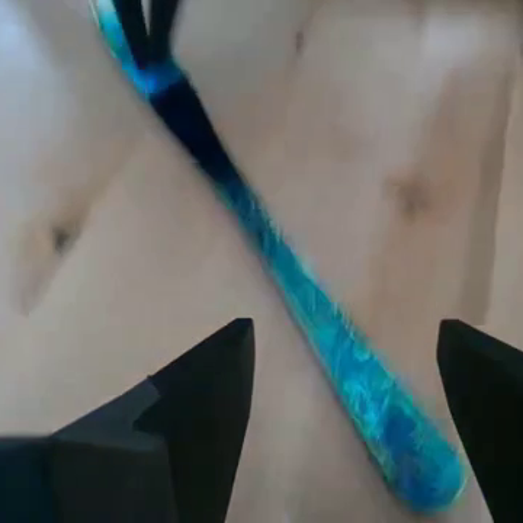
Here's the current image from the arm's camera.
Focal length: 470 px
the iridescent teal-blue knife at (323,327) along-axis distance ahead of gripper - 3.3 cm
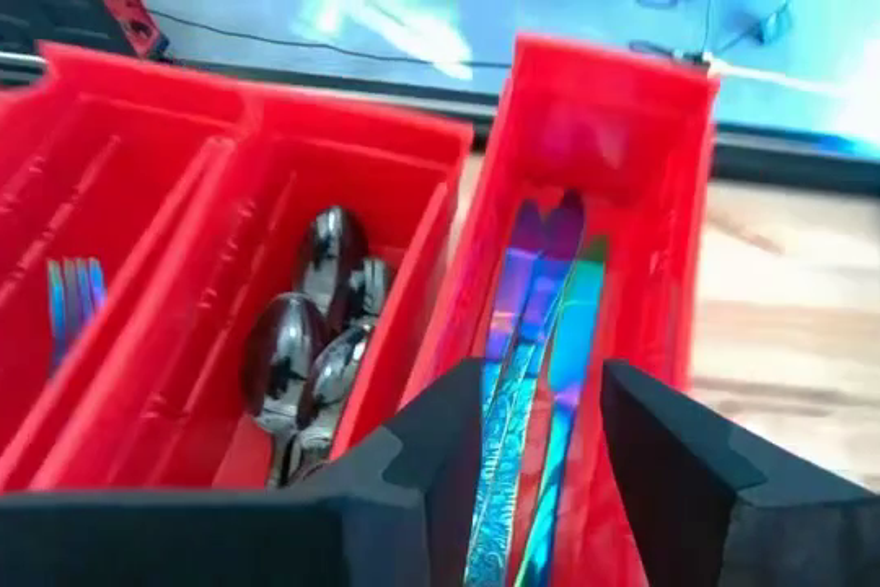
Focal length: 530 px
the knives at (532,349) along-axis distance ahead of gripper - 16.9 cm
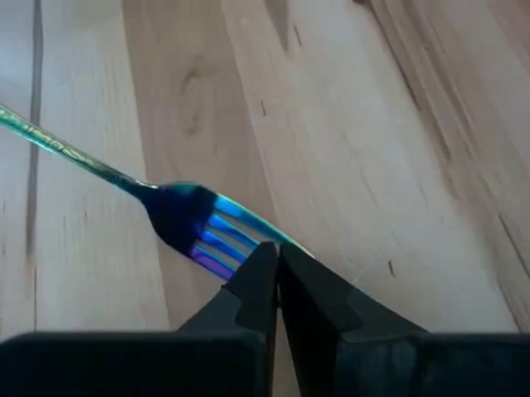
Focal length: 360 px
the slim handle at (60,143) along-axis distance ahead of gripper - 5.4 cm
